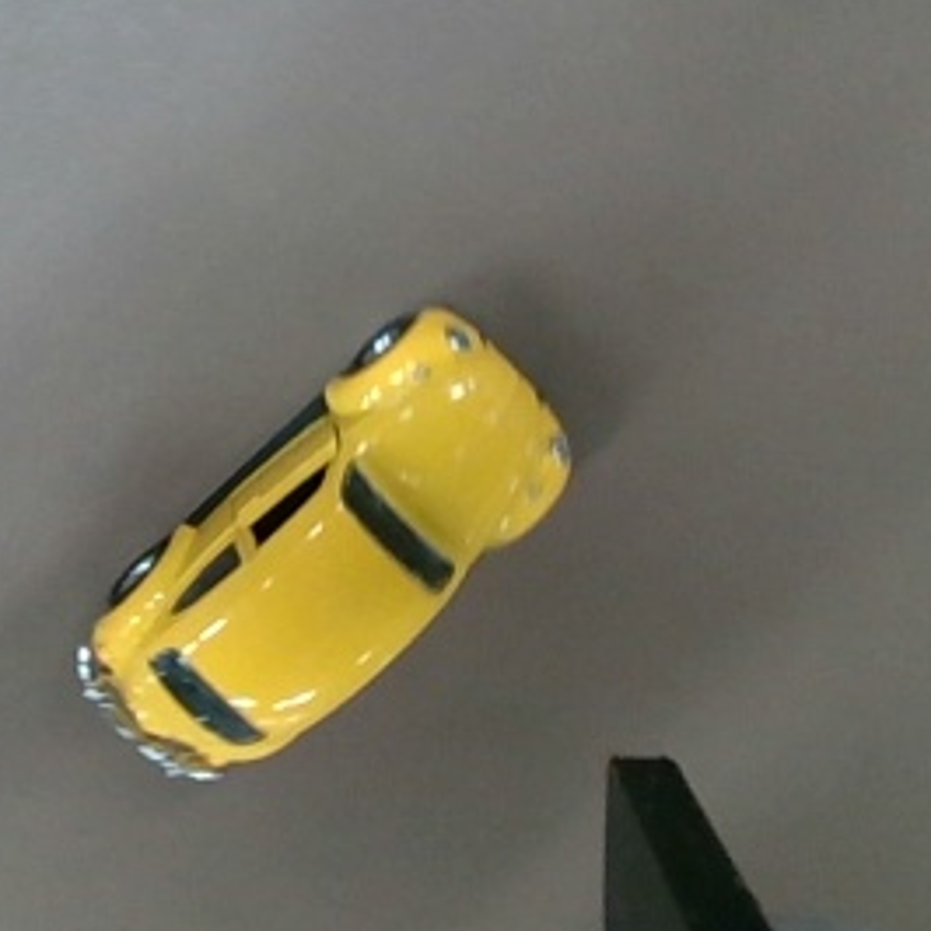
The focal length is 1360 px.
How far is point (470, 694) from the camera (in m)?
0.295
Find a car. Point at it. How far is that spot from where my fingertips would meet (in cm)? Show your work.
Where the fingertips would meet: at (209, 783), depth ≈ 16.4 cm
Car: at (428, 456), depth ≈ 26.1 cm
Ahead = object depth - fingertip depth = 26.1 - 16.4 = 9.7 cm
Right of the fingertips ≈ 3.6 cm
Down from the fingertips ≈ -2.7 cm
Total distance = sqrt(ahead^2 + right^2 + down^2) = sqrt(9.7^2 + 3.6^2 + (-2.7)^2) = 10.7 cm
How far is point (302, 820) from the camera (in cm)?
29.7
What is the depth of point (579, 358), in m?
0.285
